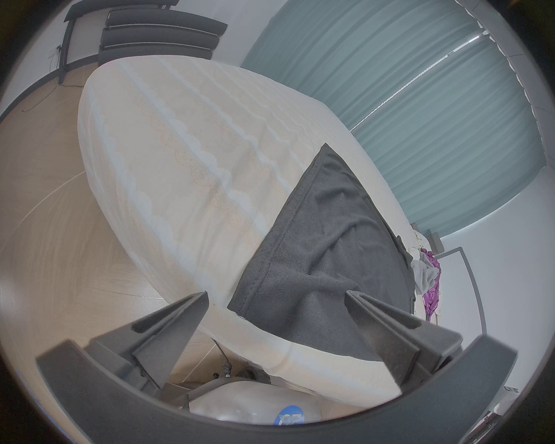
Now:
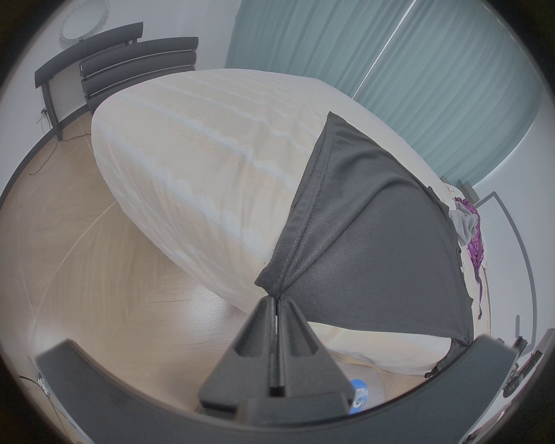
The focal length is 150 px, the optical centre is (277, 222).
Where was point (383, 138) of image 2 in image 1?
[367, 180]
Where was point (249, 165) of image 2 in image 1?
[221, 194]
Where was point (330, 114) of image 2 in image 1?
[325, 145]
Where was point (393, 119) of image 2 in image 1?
[382, 161]
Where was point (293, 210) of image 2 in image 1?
[255, 256]
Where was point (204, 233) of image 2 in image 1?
[158, 258]
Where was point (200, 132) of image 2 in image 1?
[180, 139]
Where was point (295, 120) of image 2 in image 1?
[287, 146]
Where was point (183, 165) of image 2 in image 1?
[150, 176]
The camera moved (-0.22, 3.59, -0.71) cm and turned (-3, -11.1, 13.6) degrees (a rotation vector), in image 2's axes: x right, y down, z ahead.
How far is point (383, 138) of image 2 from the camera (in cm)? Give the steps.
Match in image 1: (367, 180)
Lens distortion: too large to triangulate
Depth ~ 45.9 cm
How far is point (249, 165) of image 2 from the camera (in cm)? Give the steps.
Match in image 1: (221, 194)
Lens distortion: small
Without the rotation = (221, 194) rotated by (3, 11.1, -13.6) degrees = (246, 198)
Parallax in y = 198 - 165 = 33 px
Pixels from centre = 198 - 222 = -24 px
Depth = (focal length * move down - pixels from centre * move ahead) / parallax = (150 * 3.59 - (-24) * (-0.71)) / 33 = (538.5 - 17.04) / 33 = 521.46 / 33 = 15.8 cm
